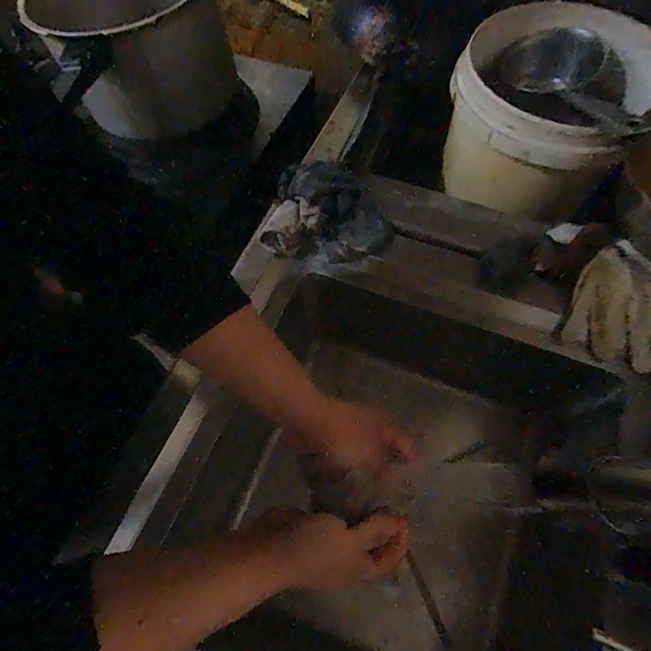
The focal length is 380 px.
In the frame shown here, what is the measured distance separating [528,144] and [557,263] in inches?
6.57

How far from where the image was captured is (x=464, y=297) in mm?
499

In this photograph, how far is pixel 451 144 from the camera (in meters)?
0.627

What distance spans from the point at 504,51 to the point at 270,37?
2.140 feet

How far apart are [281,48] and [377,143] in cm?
51.1

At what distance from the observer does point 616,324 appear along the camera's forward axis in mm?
449

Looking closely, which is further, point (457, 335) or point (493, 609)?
point (457, 335)

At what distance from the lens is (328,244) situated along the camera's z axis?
1.694 ft

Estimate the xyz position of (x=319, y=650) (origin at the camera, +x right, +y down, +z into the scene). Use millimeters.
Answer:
(-5, 314, 369)

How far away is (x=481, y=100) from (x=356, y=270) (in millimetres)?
292

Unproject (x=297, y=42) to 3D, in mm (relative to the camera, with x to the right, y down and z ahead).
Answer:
(-74, -750, 1011)

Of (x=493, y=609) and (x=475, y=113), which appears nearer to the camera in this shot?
(x=493, y=609)

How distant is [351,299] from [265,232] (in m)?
0.146

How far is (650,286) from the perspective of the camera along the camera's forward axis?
1.466 feet

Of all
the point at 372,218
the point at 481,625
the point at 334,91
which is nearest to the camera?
the point at 481,625

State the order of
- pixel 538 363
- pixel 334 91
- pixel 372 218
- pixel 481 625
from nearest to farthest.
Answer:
pixel 481 625 → pixel 538 363 → pixel 372 218 → pixel 334 91

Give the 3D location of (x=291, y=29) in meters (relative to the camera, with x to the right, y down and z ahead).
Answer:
(-0.088, -0.771, 0.995)

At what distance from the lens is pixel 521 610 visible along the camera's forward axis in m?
0.386

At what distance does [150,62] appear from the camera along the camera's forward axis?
553 millimetres

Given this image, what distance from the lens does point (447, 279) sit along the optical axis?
509 millimetres

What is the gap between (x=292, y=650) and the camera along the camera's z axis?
36.4cm

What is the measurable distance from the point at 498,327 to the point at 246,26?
1.071 metres

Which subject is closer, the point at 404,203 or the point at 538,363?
the point at 538,363
